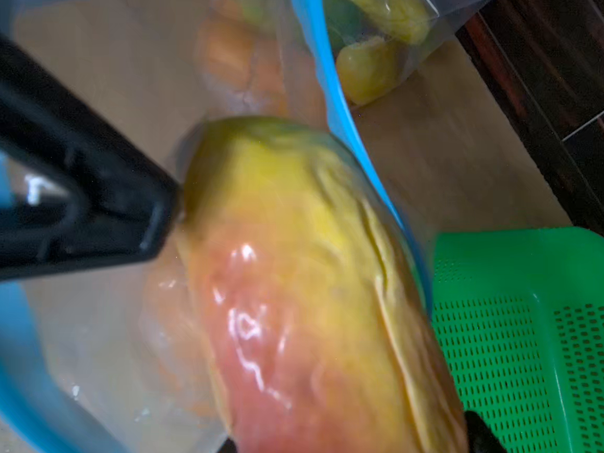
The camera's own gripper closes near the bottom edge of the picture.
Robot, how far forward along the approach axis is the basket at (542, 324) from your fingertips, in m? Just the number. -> 0.245
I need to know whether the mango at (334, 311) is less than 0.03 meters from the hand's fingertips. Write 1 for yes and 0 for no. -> 0
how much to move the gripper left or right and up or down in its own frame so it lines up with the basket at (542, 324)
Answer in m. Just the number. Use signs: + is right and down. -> (0.212, 0.169)
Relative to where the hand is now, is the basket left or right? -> right
